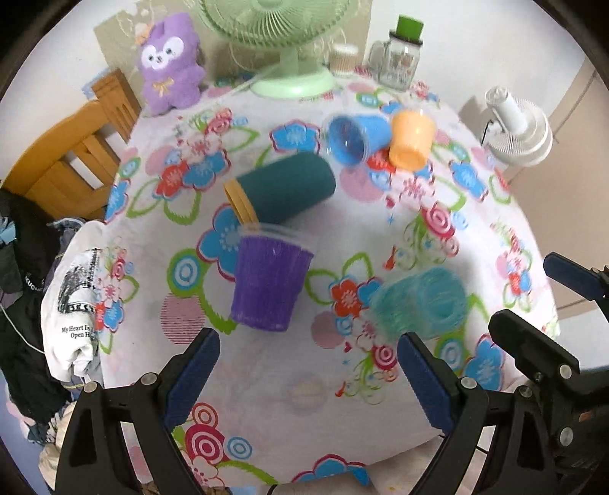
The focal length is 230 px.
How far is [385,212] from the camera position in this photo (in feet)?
0.892

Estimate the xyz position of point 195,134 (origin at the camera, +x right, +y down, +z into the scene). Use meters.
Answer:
(-0.186, -0.220, 0.317)

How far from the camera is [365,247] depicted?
256 millimetres

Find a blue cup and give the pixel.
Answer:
(358, 139)

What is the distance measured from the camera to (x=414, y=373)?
91 mm

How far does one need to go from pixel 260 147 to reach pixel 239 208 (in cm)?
15.0

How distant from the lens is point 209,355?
10.0cm

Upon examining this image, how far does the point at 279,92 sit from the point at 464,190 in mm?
364

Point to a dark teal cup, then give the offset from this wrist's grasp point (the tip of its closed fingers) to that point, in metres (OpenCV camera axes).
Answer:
[282, 190], offset (-0.024, -0.107, 0.089)

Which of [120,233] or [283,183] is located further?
[120,233]

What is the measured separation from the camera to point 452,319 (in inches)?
6.03

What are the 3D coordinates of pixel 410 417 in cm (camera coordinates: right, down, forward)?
(11.1, 16.3, 19.4)

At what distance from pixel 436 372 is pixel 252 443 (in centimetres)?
20.6

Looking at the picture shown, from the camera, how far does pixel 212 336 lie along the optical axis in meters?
0.105

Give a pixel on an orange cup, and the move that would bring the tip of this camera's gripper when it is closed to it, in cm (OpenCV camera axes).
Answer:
[411, 139], offset (13.8, -19.9, 12.2)

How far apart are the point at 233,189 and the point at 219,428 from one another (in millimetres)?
244

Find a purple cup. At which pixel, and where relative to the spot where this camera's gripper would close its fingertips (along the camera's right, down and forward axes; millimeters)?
(268,280), offset (-29, -23, 49)

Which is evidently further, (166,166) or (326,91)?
(326,91)

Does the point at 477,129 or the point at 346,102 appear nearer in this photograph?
the point at 346,102

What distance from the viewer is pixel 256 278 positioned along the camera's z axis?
7.09 inches

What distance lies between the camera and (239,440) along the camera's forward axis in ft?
0.603
